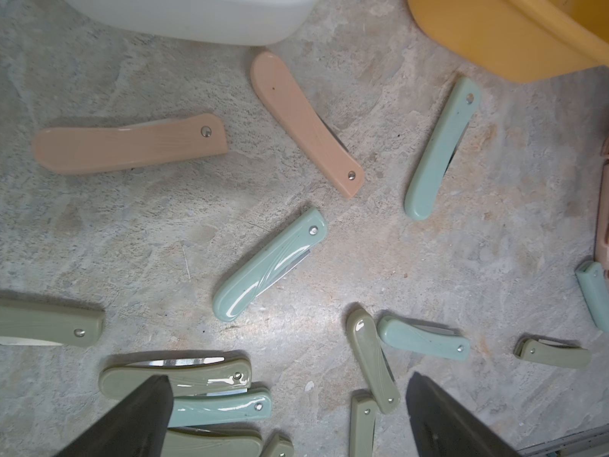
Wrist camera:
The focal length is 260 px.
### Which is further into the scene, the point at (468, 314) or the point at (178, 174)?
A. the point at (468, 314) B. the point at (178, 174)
A

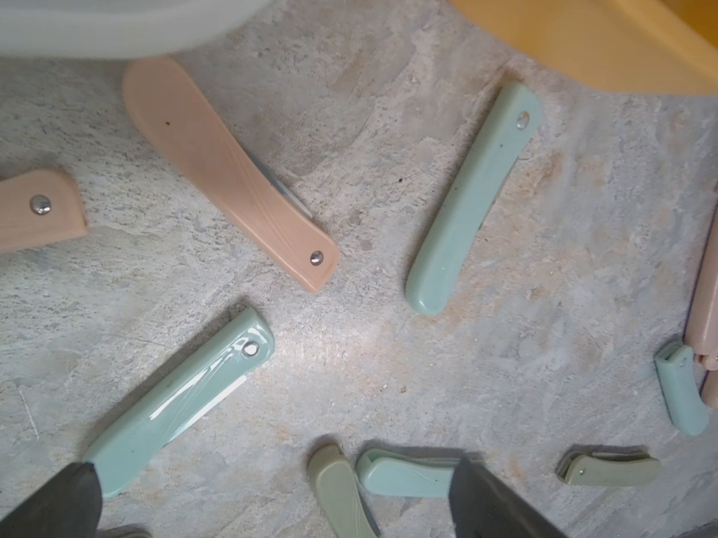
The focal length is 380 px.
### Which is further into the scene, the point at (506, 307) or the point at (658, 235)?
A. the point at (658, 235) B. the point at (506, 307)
A

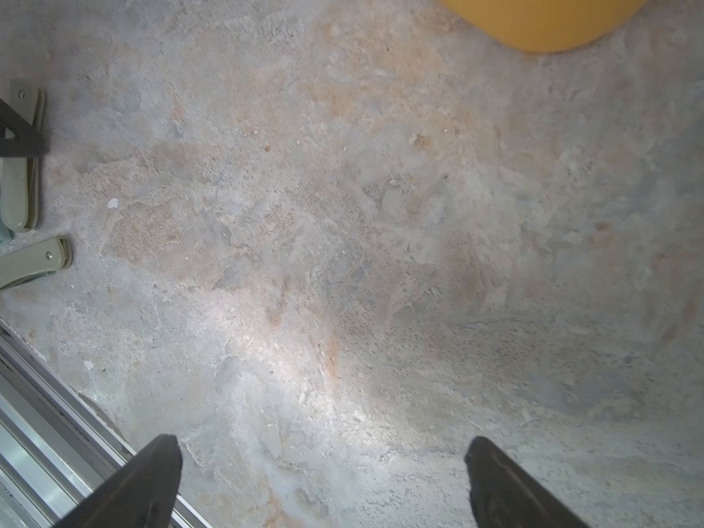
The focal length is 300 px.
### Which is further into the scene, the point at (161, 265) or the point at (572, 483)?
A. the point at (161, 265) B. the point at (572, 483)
A

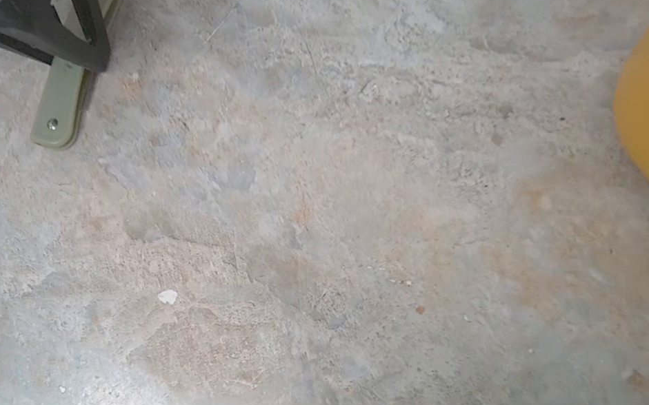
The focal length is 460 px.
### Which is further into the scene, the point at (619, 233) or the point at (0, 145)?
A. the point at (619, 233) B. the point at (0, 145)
B

